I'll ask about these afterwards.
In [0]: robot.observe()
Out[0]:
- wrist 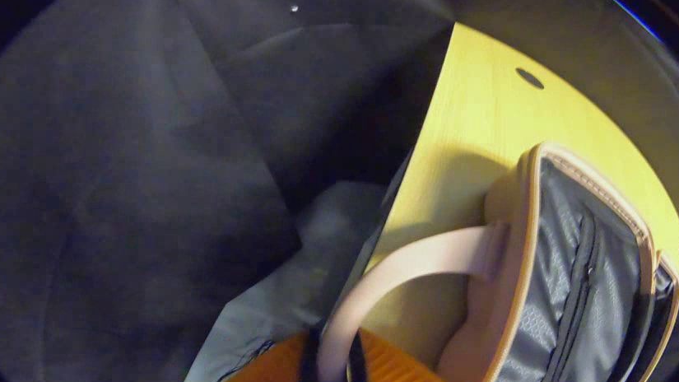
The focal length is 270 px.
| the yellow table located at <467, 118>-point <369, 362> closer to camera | point <369, 362> |
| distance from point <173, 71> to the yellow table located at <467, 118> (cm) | 32.1 |
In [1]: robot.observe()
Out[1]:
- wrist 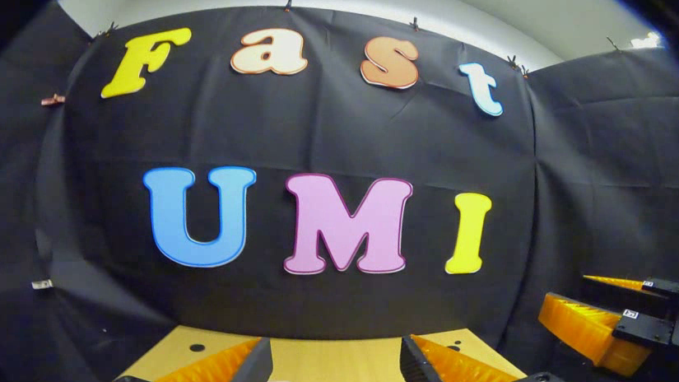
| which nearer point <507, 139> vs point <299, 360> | point <299, 360> |
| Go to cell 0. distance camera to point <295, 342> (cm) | 11.2 |
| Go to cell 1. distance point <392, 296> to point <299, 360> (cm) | 37.6 |
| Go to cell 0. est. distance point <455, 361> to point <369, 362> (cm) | 6.2 |
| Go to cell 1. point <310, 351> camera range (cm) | 71.1 |
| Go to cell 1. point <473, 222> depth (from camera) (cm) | 78.8 |
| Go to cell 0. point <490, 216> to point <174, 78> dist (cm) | 34.7 |
